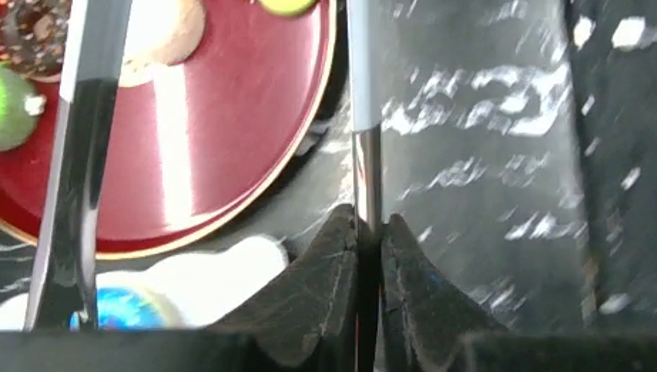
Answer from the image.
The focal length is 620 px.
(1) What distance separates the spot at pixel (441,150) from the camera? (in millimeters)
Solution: 391
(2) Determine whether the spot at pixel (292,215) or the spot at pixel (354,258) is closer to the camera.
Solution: spot at pixel (354,258)
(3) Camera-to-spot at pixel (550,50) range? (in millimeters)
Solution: 376
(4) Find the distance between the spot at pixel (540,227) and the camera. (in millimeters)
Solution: 377
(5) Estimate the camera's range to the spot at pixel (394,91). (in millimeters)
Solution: 397
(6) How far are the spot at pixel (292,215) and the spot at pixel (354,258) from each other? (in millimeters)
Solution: 302
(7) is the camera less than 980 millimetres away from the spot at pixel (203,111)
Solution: yep
